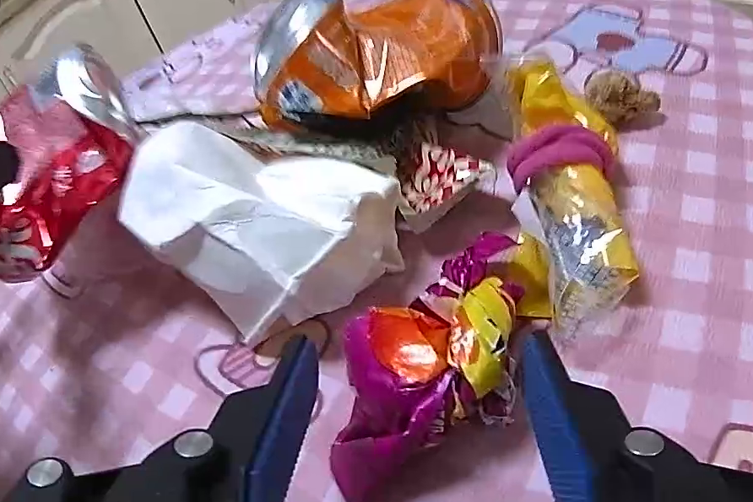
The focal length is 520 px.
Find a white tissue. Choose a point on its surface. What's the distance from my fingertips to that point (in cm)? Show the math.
Where the fingertips would meet: at (424, 357), depth ≈ 12.9 cm
White tissue: at (282, 239), depth ≈ 14.1 cm
Forward = object depth - fingertip depth = 14.1 - 12.9 = 1.2 cm
Right of the fingertips ≈ -3.9 cm
Down from the fingertips ≈ -2.9 cm
Distance = sqrt(forward^2 + right^2 + down^2) = sqrt(1.2^2 + (-3.9)^2 + (-2.9)^2) = 5.0 cm
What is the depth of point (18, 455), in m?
0.148
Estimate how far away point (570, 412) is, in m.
0.086
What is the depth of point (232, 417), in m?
0.085
